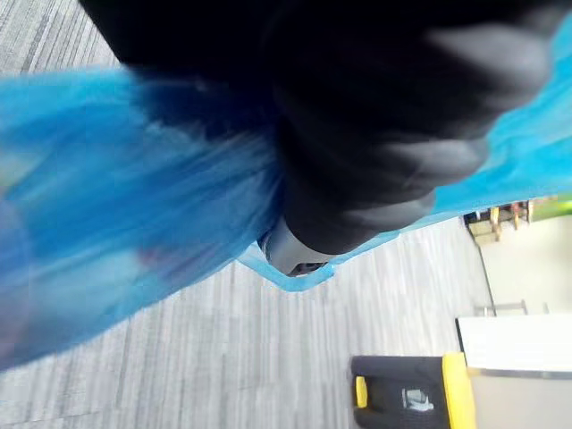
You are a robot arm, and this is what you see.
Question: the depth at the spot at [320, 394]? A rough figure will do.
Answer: 103 cm

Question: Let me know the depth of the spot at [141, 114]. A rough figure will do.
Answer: 7 cm

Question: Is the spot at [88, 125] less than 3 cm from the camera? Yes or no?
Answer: no

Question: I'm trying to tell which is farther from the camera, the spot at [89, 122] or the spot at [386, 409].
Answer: the spot at [386, 409]

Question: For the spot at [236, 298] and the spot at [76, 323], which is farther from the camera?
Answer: the spot at [236, 298]

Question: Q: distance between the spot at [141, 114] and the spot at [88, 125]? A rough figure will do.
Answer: 1 cm

